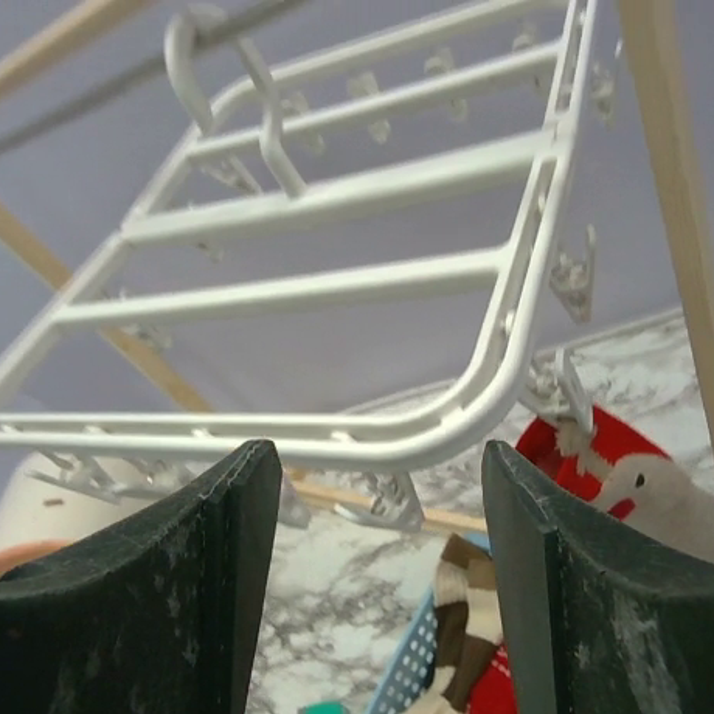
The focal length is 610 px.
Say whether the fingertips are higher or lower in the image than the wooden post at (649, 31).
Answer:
lower
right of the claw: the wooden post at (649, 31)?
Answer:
yes
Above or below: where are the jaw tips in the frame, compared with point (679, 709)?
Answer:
above
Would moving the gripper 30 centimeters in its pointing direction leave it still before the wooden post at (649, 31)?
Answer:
no
